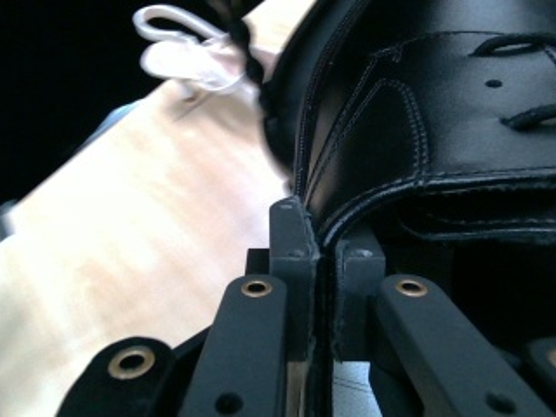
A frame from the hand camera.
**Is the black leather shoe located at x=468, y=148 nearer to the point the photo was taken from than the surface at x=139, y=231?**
Yes.

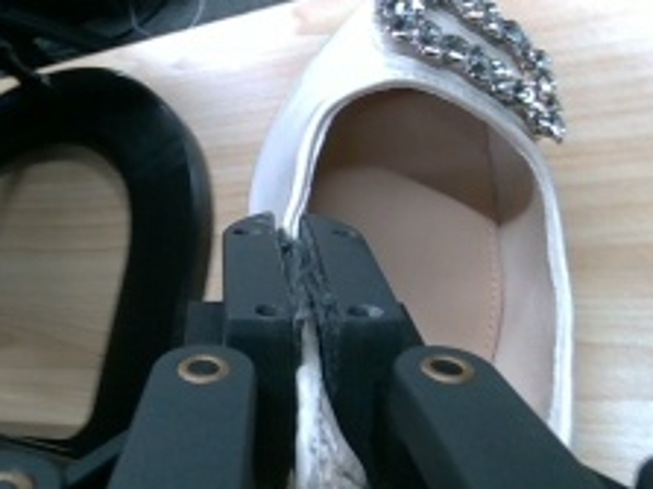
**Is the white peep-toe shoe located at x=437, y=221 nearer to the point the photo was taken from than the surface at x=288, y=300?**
No.

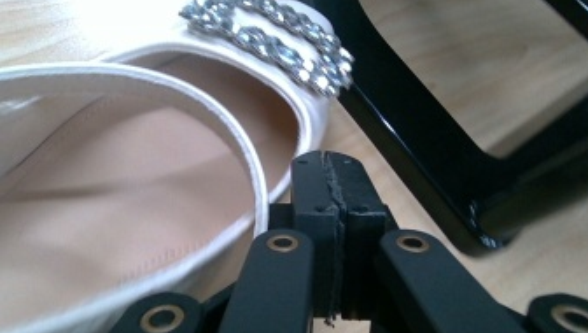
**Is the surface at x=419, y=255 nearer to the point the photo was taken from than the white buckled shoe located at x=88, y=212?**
Yes.

